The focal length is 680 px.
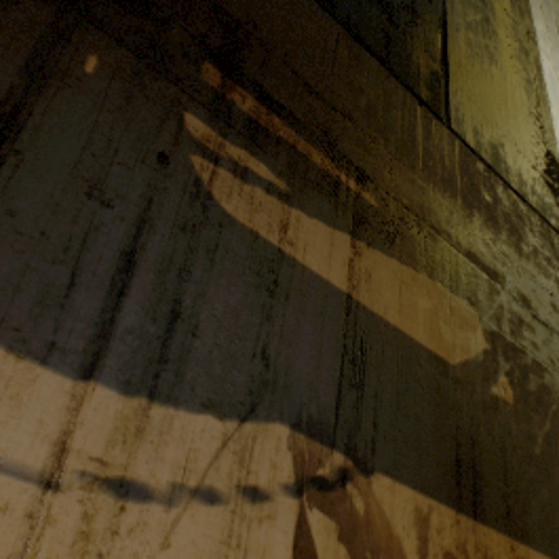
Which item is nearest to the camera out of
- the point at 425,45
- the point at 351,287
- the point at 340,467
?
the point at 340,467

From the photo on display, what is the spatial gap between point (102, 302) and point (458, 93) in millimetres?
2914

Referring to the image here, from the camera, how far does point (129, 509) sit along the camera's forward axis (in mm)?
1706

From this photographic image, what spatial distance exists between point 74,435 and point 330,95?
1.84 m

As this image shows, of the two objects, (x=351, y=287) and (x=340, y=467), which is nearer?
(x=340, y=467)

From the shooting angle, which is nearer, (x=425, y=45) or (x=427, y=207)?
(x=427, y=207)

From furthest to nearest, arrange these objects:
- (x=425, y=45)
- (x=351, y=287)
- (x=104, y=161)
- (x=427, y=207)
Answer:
(x=425, y=45), (x=427, y=207), (x=351, y=287), (x=104, y=161)

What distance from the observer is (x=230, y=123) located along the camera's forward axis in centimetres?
238

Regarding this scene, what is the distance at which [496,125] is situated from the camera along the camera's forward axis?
4220 millimetres

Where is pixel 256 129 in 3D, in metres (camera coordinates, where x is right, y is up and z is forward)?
(-0.08, 0.57, 2.47)

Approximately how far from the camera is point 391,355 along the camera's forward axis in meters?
2.60

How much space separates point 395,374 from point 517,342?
108cm

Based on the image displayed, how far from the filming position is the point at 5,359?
160cm

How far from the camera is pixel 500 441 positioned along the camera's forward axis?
2.94 m

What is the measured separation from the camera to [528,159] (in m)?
4.41

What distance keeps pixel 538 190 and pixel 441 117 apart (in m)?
1.10

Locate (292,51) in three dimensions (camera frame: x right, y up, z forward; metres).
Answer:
(0.06, 1.00, 2.81)

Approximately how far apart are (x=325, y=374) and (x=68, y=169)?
105 cm

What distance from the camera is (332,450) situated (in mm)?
2225

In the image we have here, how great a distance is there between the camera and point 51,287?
172 centimetres

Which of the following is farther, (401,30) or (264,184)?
(401,30)

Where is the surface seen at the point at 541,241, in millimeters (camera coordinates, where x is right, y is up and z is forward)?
(1614, 254, 4044)

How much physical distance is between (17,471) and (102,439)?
0.20 meters
